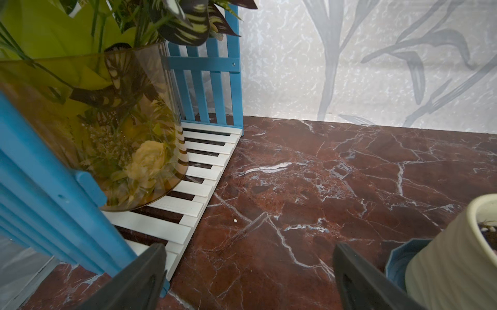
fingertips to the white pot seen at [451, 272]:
15 centimetres.
